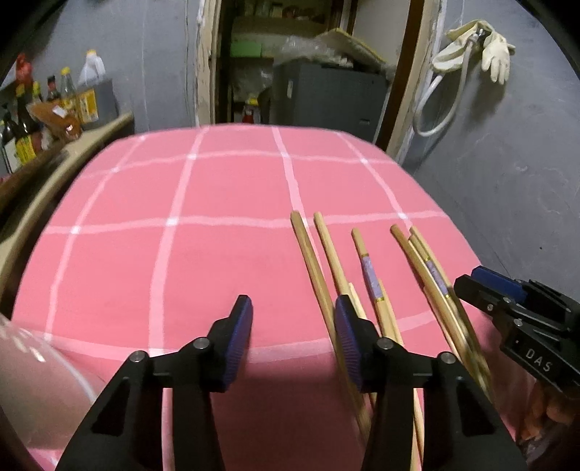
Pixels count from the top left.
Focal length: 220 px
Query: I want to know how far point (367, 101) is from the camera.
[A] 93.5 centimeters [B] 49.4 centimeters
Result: A
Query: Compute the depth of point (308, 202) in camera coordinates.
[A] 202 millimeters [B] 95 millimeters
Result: A
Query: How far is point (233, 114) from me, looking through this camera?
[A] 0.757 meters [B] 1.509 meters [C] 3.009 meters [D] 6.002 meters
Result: B
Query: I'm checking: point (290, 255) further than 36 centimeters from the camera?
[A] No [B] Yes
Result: A
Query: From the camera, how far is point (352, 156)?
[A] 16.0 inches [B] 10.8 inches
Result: B
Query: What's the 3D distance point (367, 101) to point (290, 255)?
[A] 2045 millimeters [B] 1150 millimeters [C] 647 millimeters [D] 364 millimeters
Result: B
